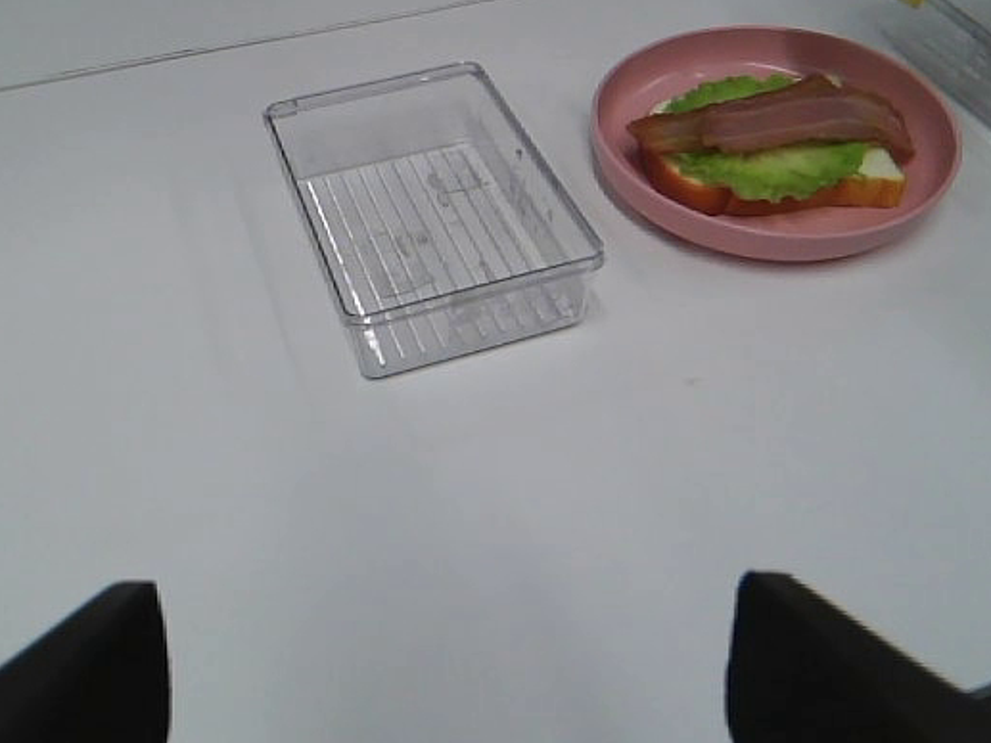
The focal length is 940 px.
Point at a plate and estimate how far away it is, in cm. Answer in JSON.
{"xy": [671, 64], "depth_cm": 62.1}
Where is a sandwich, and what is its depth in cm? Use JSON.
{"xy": [744, 144], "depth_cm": 53.6}
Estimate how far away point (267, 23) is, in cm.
69.8
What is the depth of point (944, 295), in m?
0.503
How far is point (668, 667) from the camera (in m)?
0.372
